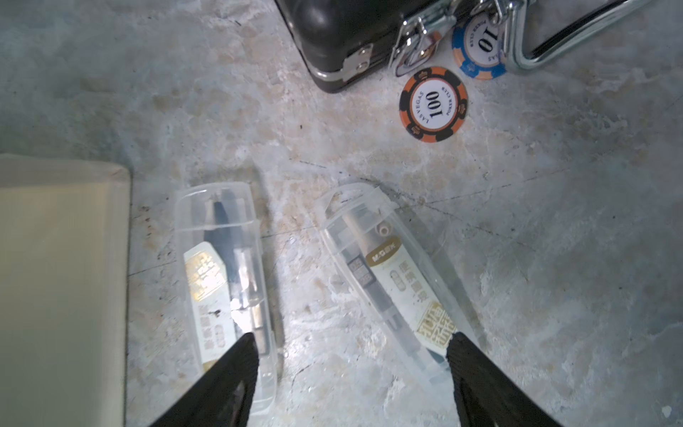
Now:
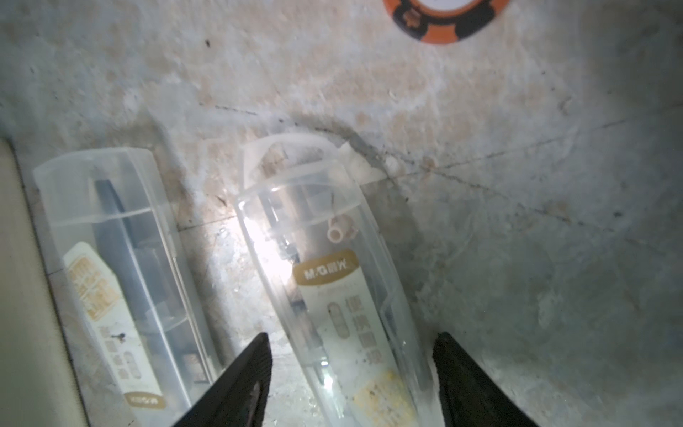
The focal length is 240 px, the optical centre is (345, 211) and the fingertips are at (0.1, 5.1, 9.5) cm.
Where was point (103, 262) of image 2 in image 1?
[218, 256]
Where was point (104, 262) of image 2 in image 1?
[219, 256]
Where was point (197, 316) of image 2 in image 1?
[267, 300]
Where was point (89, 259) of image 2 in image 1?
[208, 254]
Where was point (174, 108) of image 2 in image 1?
[271, 160]
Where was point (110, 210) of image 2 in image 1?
[223, 221]
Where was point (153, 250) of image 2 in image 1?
[249, 249]
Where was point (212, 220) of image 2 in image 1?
[285, 231]
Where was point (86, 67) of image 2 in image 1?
[213, 130]
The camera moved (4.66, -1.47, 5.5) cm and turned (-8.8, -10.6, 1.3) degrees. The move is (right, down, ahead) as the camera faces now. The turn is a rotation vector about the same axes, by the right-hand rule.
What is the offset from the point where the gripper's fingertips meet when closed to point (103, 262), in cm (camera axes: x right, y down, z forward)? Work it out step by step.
In image 1: (218, 256)
Lens distortion: small
Corrected for the turn = (218, 256) rotated by (8.8, 10.6, -1.3) degrees = (272, 219)
Disparity in x = 272 - 103 = 169 px
Pixels from centre = 272 - 345 = -73 px
Depth = (focal length × move right - pixels from centre × move ahead) / disparity = (240 × 4.66 - (-73) × 5.5) / 169 = (1118.4 - (-401.5)) / 169 = 1519.9 / 169 = 9.0 cm
Right of the camera = (x - centre x) × depth / focal length = (103 - 345) × 9.0 / 240 = -9.1 cm
Down from the camera = (y - centre y) × depth / focal length = (262 - 211) × 9.0 / 240 = 1.9 cm
Offset = (right, down, depth) - fingertips = (-9.1, 1.9, 9.0) - (0.1, 5.1, 9.5) = (-9.2, -3.2, -0.5) cm
Would the fingertips close on that exact spot? no
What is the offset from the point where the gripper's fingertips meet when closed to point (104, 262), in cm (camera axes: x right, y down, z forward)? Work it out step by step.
In image 1: (219, 256)
Lens distortion: small
Corrected for the turn = (219, 256) rotated by (8.8, 10.6, -1.3) degrees = (273, 219)
Disparity in x = 273 - 104 = 169 px
Pixels from centre = 273 - 345 = -72 px
Depth = (focal length × move right - pixels from centre × move ahead) / disparity = (240 × 4.66 - (-72) × 5.5) / 169 = (1118.4 - (-396)) / 169 = 1514.4 / 169 = 9.0 cm
Right of the camera = (x - centre x) × depth / focal length = (104 - 345) × 9.0 / 240 = -9.0 cm
Down from the camera = (y - centre y) × depth / focal length = (262 - 211) × 9.0 / 240 = 1.9 cm
Offset = (right, down, depth) - fingertips = (-9.0, 1.9, 9.0) - (0.1, 5.1, 9.5) = (-9.1, -3.2, -0.5) cm
Would the fingertips close on that exact spot? no
